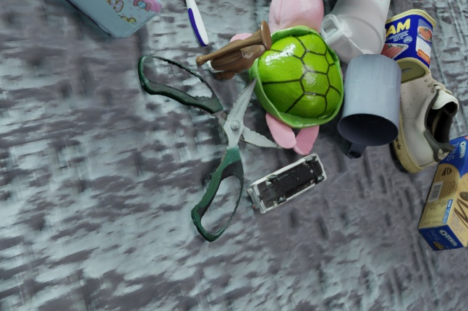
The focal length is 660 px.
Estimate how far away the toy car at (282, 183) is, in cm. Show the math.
Edge pixels: (251, 201), (323, 165)
Physical size across the view ~ 9.9 cm
Size in the image = sqrt((323 - 251)**2 + (201 - 165)**2) = 80 px
Depth = focal length * physical size / size in the image = 660 * 9.9 / 80 = 81.7 cm
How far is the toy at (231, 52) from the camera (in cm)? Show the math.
Edge pixels: (198, 65), (269, 27)
Physical size across the view ~ 9.8 cm
Size in the image = sqrt((269 - 198)**2 + (65 - 27)**2) = 81 px
Depth = focal length * physical size / size in the image = 660 * 9.8 / 81 = 79.9 cm
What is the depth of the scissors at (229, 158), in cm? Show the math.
Edge pixels: (145, 55), (216, 240)
Physical size across the view ~ 22.4 cm
Size in the image = sqrt((216 - 145)**2 + (240 - 55)**2) = 198 px
Depth = focal length * physical size / size in the image = 660 * 22.4 / 198 = 74.7 cm
